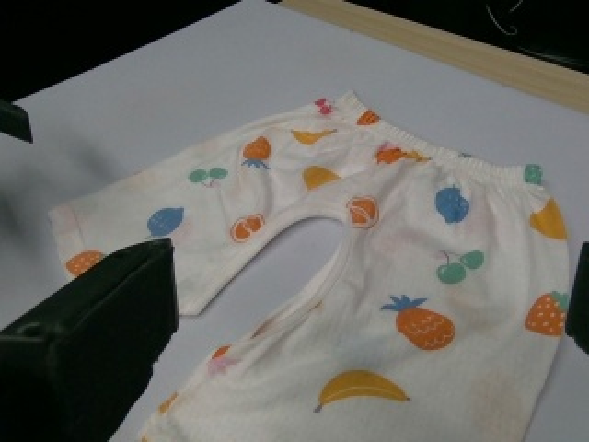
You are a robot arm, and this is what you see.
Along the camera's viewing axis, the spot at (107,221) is 32.4 centimeters out.
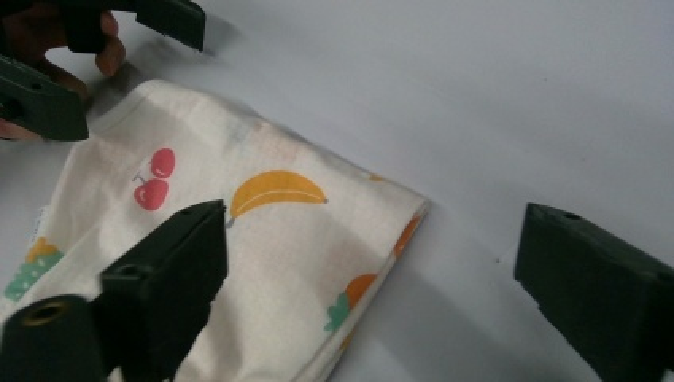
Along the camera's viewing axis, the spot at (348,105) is 16.2 centimeters out.
